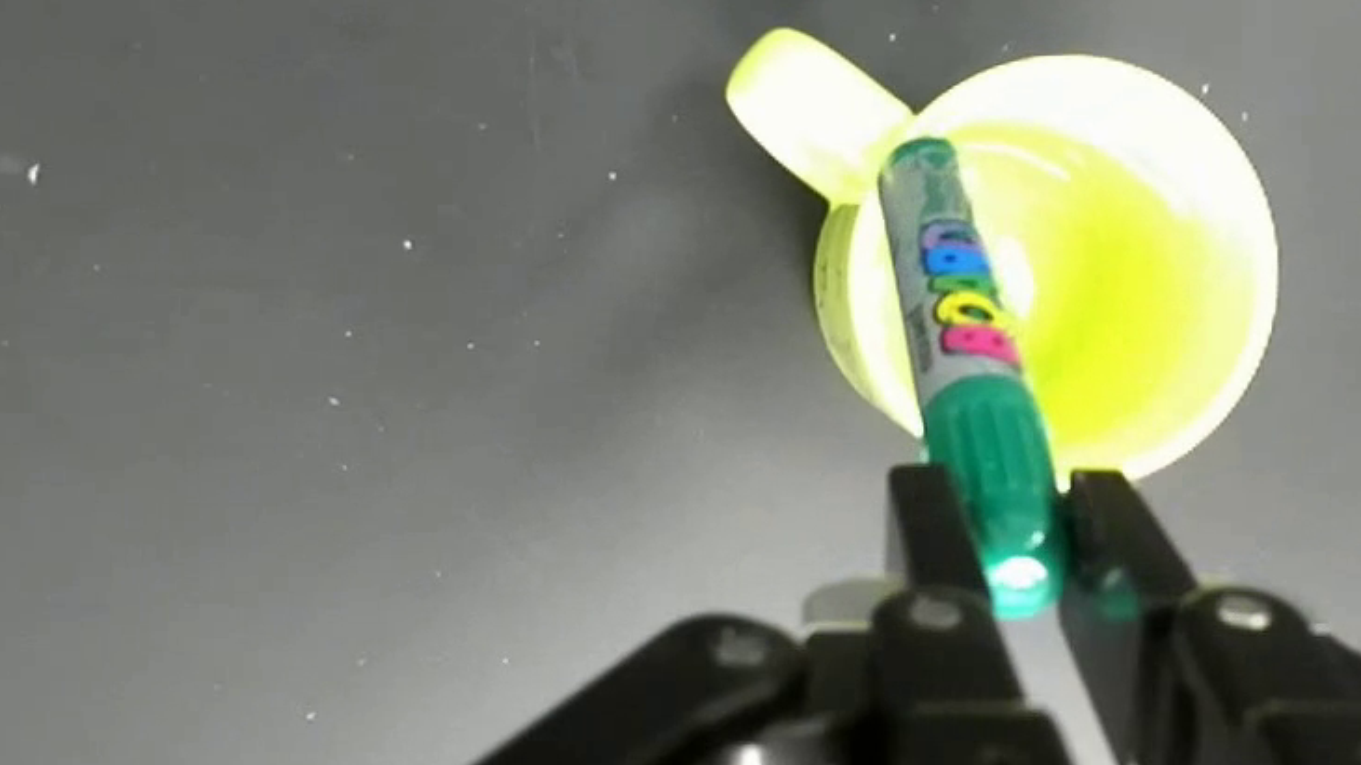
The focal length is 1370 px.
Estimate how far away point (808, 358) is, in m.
0.367
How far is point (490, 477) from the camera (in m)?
0.365
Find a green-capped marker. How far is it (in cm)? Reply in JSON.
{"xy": [983, 429], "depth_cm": 17.8}
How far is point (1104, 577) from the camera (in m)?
0.146
